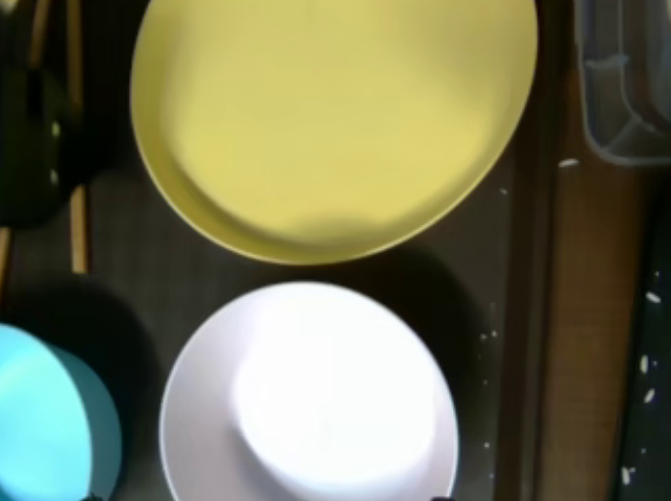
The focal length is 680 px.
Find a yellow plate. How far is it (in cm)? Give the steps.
Position in the image: (333, 74)
Edges: (132, 99), (525, 99)
Size in the image = 525 - 132 = 393 px
True size ~ 18.0 cm
Distance = focal length * true size / size in the image = 680 * 18.0 / 393 = 31.1 cm
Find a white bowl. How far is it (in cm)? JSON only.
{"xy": [310, 468], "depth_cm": 30.4}
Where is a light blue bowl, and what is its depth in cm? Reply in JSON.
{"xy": [3, 447], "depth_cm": 36.4}
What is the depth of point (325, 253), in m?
0.303
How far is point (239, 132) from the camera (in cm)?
32.9
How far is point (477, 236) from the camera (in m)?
0.290
